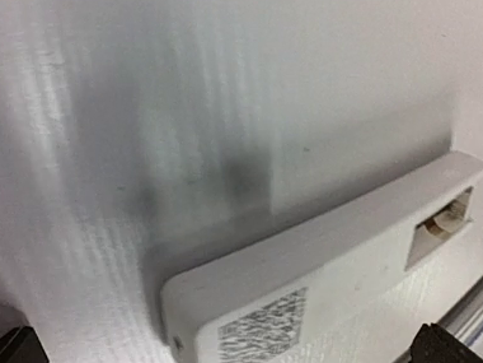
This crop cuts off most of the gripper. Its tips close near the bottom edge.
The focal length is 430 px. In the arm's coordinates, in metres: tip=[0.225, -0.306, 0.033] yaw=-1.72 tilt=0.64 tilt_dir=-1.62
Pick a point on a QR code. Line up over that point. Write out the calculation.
QR code: pixel (267, 331)
Where the gripper would land: (206, 341)
Offset right in the image ≈ 0.018 m
Offset up in the image ≈ -0.007 m, after correcting for the viewing angle (in raw pixels, the point is above the landing spot)
Image right, in the arm's axes = (cos(yaw), sin(yaw)) = (cos(-1.72), sin(-1.72)) = (-0.149, -0.989)
Image up, in the arm's axes = (-sin(yaw), cos(yaw)) = (0.989, -0.149)
Move = offset right × image right + offset up × image up = 0.018 × (-0.149, -0.989) + (-0.007) × (0.989, -0.149) = (-0.010, -0.017) m
Goal = tip + move = (0.225, -0.306) + (-0.010, -0.017) = (0.215, -0.323) m
Distance to move = √((-0.010)² + (-0.017)²) = 0.01972 m
Already lined up (within 0.02 m)? 0.01972 < 0.02, so yes
